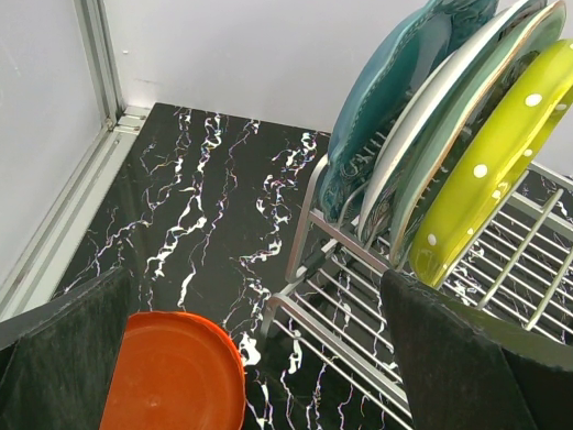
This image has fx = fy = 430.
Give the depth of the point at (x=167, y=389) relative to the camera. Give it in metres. Around 0.41 m
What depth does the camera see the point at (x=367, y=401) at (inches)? Around 18 in
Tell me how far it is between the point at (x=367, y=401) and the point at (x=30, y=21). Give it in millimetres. Around 575 mm
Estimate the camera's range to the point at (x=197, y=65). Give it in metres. Around 0.67 m
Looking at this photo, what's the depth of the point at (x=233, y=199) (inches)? Around 24 in
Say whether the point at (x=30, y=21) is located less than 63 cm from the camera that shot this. Yes
